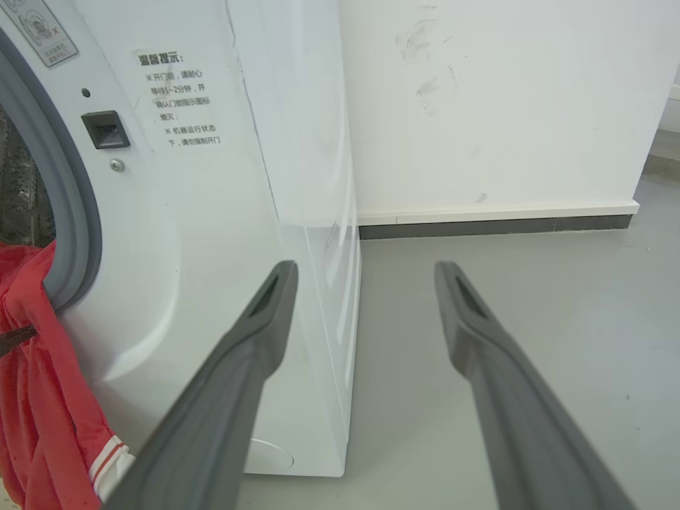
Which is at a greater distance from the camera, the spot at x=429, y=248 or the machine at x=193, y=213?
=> The spot at x=429, y=248
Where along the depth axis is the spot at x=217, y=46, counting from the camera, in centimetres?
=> 16.9 centimetres
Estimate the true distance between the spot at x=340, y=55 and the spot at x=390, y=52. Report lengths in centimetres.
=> 17.1 centimetres
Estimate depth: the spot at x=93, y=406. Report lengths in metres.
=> 0.344 metres
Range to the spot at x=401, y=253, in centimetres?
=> 88.6 centimetres
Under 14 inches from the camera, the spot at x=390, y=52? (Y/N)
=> N
